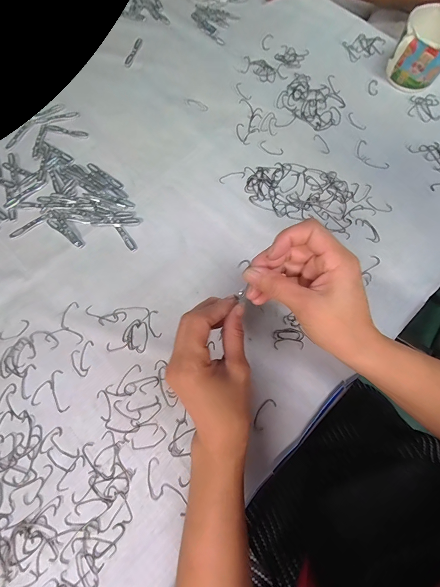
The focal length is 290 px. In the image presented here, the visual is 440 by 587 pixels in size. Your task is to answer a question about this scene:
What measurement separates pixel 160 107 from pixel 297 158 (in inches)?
9.46

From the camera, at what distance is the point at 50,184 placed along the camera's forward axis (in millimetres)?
445

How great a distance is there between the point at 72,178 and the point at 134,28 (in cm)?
33.1

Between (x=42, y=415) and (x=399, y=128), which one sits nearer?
(x=42, y=415)

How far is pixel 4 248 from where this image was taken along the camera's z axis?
1.373ft

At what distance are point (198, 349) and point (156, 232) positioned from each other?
0.25 m

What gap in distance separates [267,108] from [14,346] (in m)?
0.52

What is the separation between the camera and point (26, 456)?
0.34 m

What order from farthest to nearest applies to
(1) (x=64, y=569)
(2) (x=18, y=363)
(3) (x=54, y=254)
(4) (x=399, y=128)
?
(4) (x=399, y=128), (3) (x=54, y=254), (2) (x=18, y=363), (1) (x=64, y=569)

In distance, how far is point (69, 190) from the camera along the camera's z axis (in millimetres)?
439

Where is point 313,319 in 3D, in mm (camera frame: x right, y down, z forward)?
(70, 20, 220)

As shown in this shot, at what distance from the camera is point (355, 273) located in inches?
8.40

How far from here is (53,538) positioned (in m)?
0.31

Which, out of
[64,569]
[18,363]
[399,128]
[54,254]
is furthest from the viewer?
[399,128]

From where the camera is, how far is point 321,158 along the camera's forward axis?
455 millimetres

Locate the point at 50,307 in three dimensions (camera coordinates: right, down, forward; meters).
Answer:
(-0.226, 0.019, 0.393)

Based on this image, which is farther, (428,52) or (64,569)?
(428,52)

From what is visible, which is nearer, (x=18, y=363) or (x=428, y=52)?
(x=18, y=363)

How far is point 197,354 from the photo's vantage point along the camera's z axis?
21.4cm

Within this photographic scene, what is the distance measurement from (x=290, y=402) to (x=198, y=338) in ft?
0.62

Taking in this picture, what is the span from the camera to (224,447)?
0.23 meters

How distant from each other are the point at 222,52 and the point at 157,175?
0.27m

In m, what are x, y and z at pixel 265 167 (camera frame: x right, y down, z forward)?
(0.071, -0.194, 0.454)
